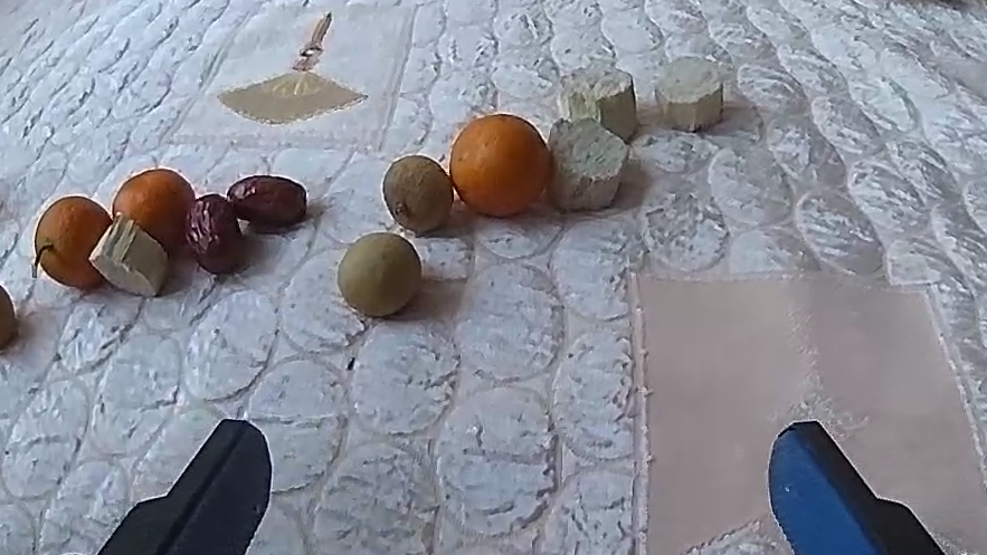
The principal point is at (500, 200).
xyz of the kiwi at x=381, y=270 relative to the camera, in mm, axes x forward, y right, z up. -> (199, -37, -7)
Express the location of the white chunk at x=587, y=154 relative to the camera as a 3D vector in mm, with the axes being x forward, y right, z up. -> (236, 28, 32)
